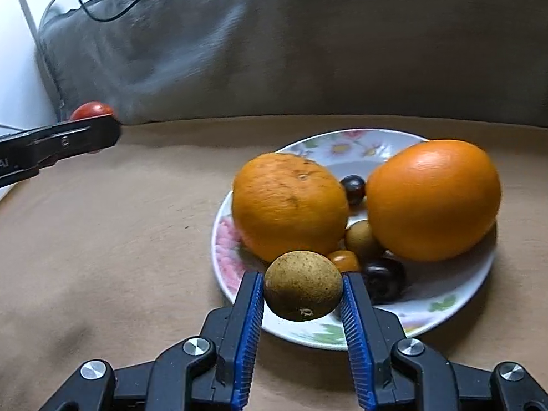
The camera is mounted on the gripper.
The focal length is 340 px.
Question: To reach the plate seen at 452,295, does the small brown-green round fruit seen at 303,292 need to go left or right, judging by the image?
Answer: right

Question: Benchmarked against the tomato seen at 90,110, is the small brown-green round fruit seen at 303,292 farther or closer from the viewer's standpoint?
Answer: closer

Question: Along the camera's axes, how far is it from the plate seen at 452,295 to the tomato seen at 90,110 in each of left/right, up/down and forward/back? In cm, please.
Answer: left 20.2; up 10.1; forward 1.7

